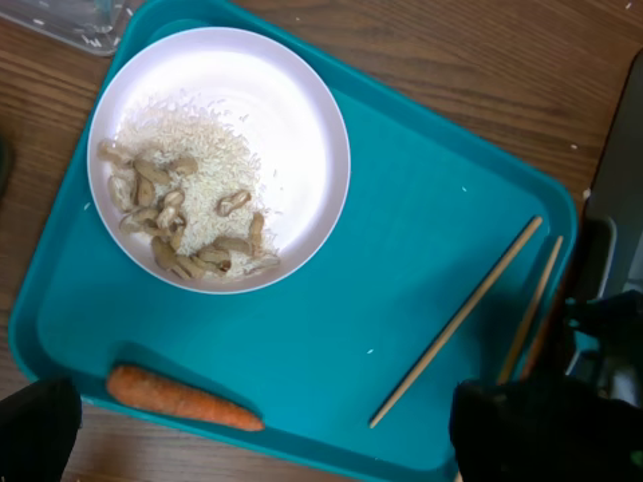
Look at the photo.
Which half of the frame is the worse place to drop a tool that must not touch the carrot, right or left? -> left
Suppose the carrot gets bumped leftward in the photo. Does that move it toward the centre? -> no
